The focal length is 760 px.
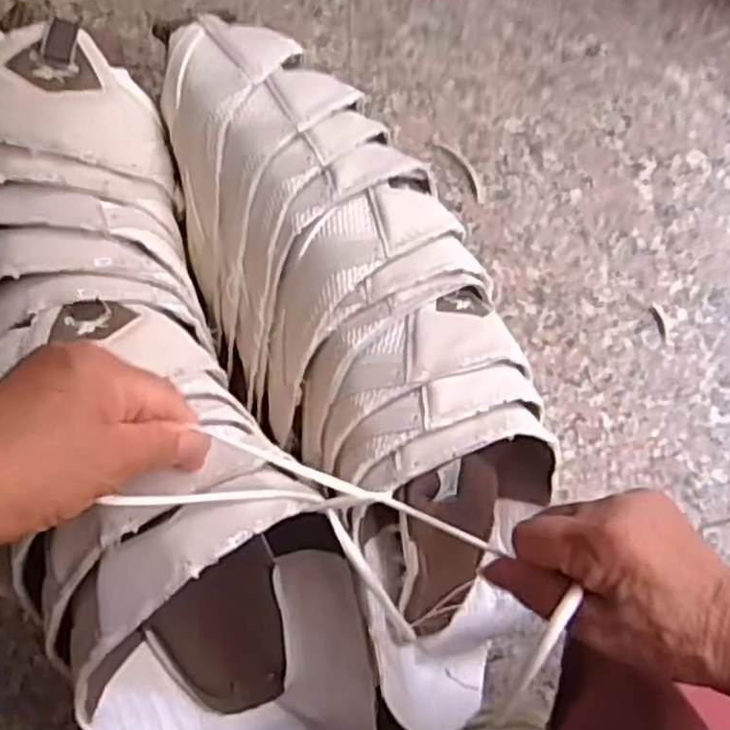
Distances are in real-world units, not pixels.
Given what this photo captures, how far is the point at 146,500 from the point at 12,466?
88mm

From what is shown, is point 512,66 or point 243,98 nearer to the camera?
point 243,98

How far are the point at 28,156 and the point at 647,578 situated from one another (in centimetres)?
37.3

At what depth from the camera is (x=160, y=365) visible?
411 millimetres

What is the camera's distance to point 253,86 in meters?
0.447

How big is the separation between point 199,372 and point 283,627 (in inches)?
6.20

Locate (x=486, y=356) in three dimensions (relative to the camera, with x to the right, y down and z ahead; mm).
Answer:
(66, -5, 413)

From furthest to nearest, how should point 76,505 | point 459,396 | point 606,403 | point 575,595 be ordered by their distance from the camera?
1. point 606,403
2. point 459,396
3. point 575,595
4. point 76,505

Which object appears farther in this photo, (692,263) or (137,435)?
(692,263)

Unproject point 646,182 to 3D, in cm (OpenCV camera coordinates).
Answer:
(21.1, -13.7, 57.3)

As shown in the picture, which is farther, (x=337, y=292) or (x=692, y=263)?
(x=692, y=263)

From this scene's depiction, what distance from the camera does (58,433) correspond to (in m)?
0.290

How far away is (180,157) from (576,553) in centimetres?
32.0

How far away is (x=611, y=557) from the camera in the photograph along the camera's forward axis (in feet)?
1.057

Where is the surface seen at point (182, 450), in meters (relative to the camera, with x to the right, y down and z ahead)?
(-0.084, 0.039, 0.353)

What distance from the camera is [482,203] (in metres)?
0.574

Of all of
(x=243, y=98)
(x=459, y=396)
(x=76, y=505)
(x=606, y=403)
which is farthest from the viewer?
(x=606, y=403)

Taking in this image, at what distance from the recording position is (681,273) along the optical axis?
0.565 metres

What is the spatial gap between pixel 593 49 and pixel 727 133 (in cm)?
12.0

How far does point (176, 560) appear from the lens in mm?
358

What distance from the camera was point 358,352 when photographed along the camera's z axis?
1.362 feet

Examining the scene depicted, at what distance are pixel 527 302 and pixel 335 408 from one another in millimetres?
216

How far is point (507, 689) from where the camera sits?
53.7cm
